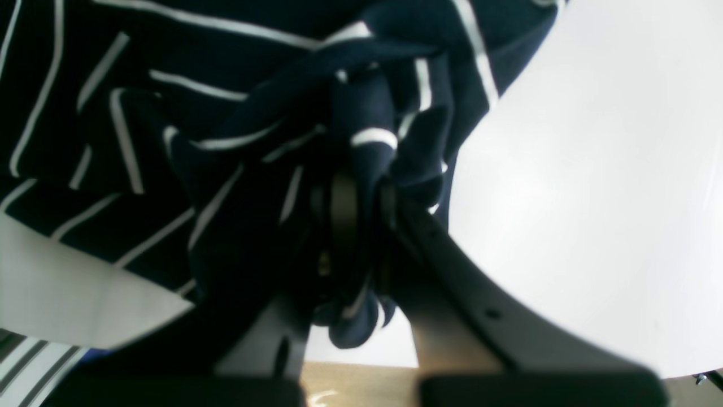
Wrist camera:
**Question:** depth from camera for the surface at (553,388)
I need it in mm.
**Answer:** About 37 mm from the camera.

**Question:** Give me the range from the camera to the surface at (586,355). I need it in mm.
**Answer:** Close to 49 mm.

**Question:** Using depth, how far is the surface at (473,390) from the surface at (543,347)? I need it in mm.
**Answer:** They're about 21 mm apart.

**Question:** What distance is there between the surface at (662,43) and the surface at (553,388)? I need it in mm.
**Answer:** About 220 mm, straight-line.

**Question:** Which lies at the greater depth: the surface at (191,390) or the surface at (662,43)?
**Answer:** The surface at (662,43) is the more distant one.

**Question:** How far away does the surface at (543,347) sit from the point where this was shot? I need it in mm.
**Answer:** That's 50 mm.

**Question:** Compute the norm of the vector from the surface at (586,355) to the surface at (191,390). I need it in mm.
**Answer:** Looks like 58 mm.

